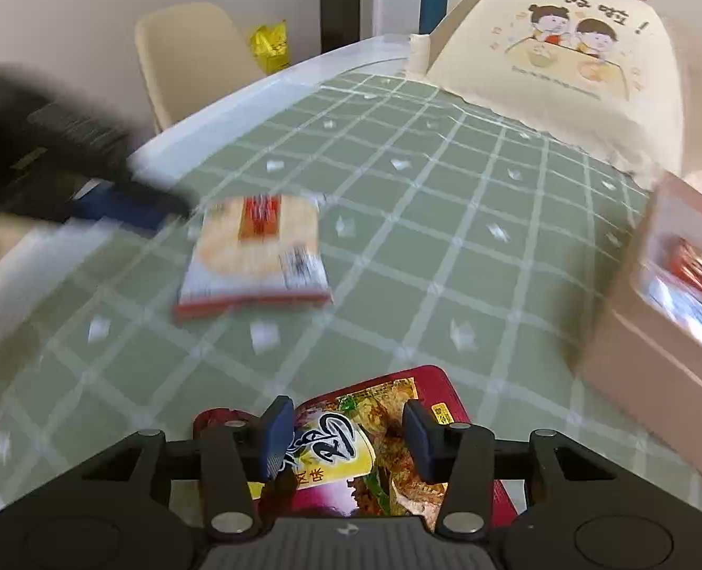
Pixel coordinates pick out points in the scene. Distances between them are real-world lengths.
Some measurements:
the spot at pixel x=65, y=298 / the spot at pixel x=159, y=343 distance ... 9.7 cm
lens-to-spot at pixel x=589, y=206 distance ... 29.6 cm
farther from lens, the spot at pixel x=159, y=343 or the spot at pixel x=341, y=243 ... the spot at pixel x=341, y=243
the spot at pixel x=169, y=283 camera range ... 22.8 cm
